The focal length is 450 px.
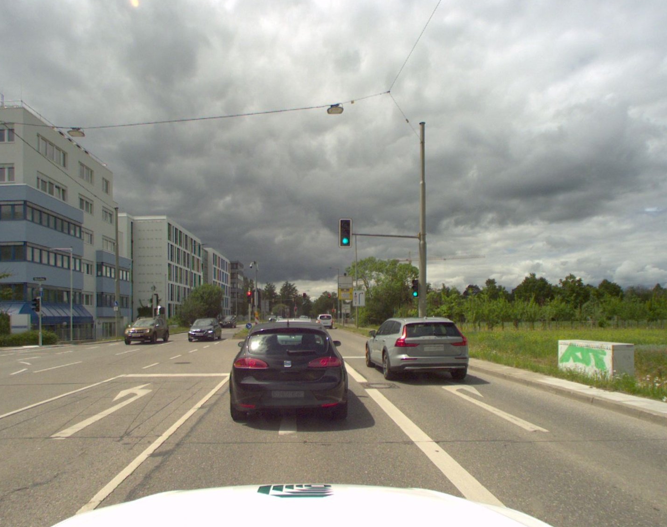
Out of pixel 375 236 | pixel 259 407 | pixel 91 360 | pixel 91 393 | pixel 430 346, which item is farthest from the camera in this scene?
pixel 375 236

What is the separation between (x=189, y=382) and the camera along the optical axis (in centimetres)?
1006

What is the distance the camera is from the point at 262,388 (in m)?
5.99

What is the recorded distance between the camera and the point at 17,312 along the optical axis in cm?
3654

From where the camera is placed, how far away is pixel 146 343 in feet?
89.1

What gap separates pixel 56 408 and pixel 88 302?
5178 centimetres

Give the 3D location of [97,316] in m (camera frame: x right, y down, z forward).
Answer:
(-29.11, 6.38, 52.37)

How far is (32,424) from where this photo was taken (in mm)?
5896

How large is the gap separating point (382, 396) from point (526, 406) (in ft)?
7.70

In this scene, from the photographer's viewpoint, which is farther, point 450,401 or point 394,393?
point 394,393

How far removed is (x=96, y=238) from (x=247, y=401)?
55.3m

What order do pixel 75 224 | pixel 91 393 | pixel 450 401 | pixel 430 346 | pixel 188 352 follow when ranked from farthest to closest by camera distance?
pixel 75 224, pixel 188 352, pixel 430 346, pixel 91 393, pixel 450 401

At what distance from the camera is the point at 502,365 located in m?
12.3

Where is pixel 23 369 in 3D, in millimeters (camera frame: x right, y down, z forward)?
(-10160, 3374, 13482)

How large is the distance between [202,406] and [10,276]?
40.3m

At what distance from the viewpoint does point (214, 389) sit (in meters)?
8.99

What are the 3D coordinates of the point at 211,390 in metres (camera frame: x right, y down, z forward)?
(-2.55, 2.58, 8.86)

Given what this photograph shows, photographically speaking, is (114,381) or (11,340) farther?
(11,340)

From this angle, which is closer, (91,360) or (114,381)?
(114,381)

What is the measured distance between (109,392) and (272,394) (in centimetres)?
479

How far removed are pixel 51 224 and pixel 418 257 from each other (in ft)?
127

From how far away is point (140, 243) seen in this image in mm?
76329

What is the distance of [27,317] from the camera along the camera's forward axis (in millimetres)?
29846
